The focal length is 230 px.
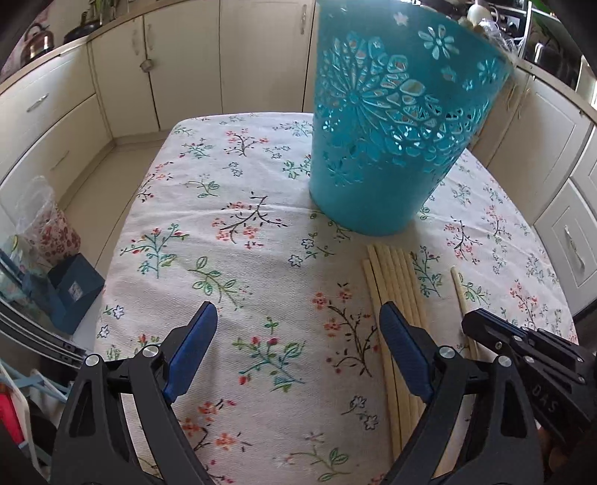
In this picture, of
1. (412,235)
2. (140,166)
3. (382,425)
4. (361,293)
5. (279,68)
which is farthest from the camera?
(140,166)

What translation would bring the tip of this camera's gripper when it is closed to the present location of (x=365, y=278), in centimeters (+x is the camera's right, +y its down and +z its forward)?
(4.7, -1.0, 2.1)

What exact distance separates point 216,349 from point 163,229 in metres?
0.099

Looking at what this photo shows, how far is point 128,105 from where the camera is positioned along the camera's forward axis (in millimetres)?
777

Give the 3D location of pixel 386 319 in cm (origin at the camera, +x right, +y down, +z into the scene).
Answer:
(4.5, 3.9, 10.5)

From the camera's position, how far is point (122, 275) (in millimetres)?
128

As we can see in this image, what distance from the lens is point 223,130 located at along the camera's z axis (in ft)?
0.817

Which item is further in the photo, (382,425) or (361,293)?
(361,293)

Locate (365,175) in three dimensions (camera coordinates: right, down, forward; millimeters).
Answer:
(42, -41, 131)

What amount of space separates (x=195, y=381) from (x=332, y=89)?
179 millimetres

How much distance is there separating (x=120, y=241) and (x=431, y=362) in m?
0.212

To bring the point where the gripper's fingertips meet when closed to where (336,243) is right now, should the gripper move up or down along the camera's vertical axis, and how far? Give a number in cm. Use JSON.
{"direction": "up", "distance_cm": 3.4}

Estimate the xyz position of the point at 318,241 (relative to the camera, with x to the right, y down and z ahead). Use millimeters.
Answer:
(15, -1, 166)

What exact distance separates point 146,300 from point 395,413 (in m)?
0.167

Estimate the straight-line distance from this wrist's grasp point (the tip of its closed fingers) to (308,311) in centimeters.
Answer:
1.0

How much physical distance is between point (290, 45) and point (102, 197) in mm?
1028

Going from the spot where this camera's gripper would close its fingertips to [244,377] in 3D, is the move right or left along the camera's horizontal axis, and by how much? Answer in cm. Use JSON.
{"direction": "left", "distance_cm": 2.8}

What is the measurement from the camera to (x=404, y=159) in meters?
0.110

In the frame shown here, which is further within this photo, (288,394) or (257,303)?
(257,303)

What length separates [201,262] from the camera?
0.145 m

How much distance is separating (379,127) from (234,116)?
238 millimetres

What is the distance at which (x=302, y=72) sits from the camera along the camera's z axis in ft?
2.473

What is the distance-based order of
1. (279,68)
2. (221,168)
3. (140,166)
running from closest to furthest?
(221,168) < (279,68) < (140,166)

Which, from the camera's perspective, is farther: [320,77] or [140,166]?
[140,166]

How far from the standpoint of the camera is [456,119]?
82 mm

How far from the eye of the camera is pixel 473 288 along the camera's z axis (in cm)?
15.1

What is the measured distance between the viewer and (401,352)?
84 millimetres
